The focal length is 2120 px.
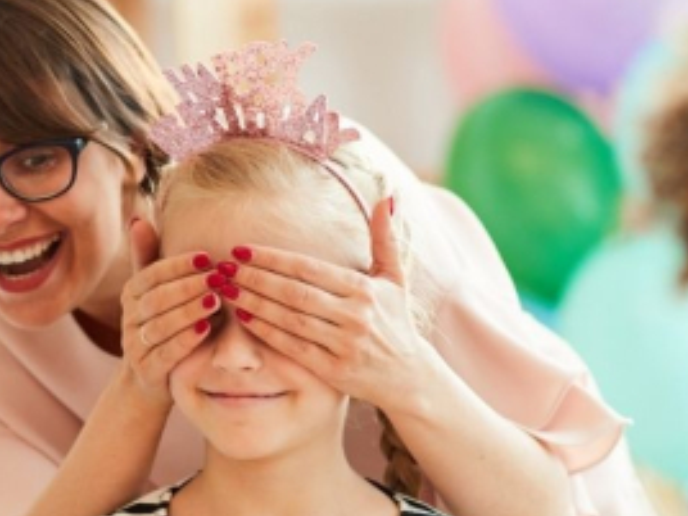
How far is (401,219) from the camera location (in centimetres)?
170

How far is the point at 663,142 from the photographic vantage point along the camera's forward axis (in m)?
0.97

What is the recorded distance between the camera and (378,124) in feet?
16.4

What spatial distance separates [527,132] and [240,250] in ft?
7.95

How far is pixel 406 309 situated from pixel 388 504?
0.14 m

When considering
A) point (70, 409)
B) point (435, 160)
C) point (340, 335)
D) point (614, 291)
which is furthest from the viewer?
point (435, 160)

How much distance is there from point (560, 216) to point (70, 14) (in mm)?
2100

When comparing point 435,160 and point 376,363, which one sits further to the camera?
point 435,160

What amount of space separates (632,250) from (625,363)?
19cm

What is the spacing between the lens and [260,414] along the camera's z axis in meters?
1.48

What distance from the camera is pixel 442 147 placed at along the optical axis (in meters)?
5.02

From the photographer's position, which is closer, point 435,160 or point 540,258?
point 540,258

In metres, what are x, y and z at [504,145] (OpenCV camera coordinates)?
(0.29, -0.21, 3.87)

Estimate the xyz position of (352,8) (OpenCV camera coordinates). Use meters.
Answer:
(0.02, -0.58, 4.96)

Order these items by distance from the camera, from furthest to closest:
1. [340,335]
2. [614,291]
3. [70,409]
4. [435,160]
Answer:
1. [435,160]
2. [614,291]
3. [70,409]
4. [340,335]

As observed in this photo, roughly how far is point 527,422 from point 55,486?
399 mm

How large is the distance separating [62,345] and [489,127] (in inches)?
84.3

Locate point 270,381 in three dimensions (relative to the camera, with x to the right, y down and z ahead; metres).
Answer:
(-0.05, 0.09, 1.49)

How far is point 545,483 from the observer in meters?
1.66

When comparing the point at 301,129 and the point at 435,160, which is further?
the point at 435,160

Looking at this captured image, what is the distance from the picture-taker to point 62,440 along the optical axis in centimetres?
188

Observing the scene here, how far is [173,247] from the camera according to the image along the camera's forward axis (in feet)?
5.04

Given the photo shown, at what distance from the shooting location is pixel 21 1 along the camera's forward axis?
1.78 m
